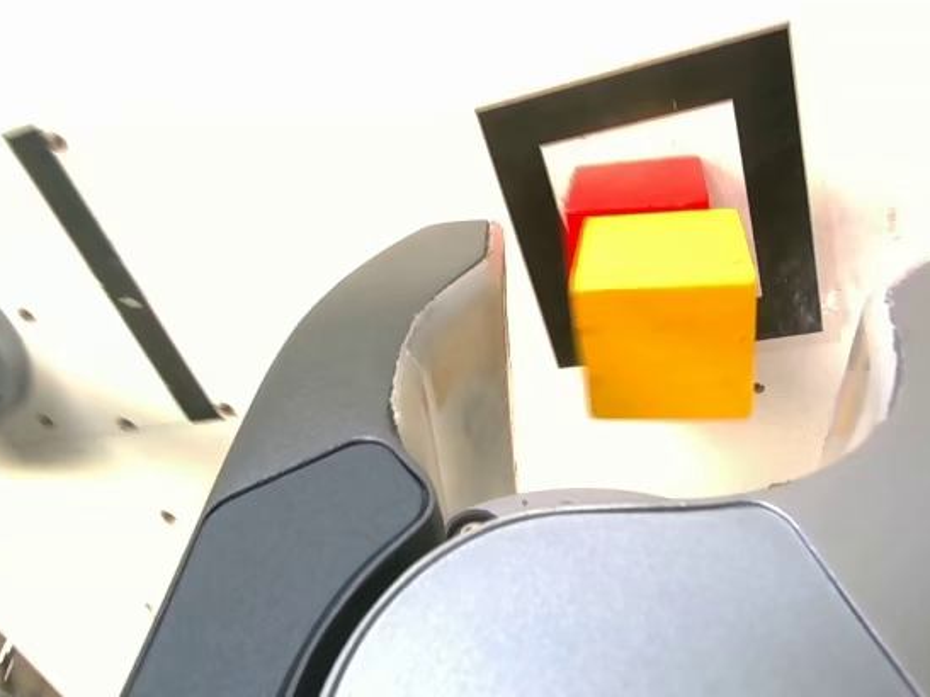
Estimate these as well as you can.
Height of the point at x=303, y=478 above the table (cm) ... 16.9
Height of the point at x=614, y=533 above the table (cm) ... 17.4
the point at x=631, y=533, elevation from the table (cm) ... 17.4
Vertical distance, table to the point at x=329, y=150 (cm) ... 0.0
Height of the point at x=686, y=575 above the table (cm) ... 17.7
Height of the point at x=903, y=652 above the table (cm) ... 18.1
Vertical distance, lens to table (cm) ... 21.5
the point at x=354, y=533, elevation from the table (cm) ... 17.5
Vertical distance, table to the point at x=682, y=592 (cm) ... 17.9
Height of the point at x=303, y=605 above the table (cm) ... 18.2
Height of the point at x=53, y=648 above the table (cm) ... 0.0
